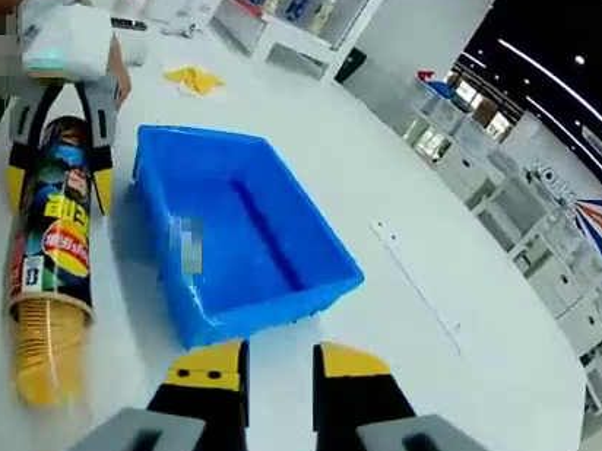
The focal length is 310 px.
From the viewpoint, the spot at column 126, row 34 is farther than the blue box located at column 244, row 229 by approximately 0.261 metres.
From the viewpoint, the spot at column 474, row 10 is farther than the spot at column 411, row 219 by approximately 1.788 metres.
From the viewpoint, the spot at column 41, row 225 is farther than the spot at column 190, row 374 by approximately 0.075 metres.
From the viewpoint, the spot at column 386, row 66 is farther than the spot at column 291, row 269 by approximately 2.200 metres.
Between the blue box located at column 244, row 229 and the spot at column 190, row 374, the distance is 0.287 metres.
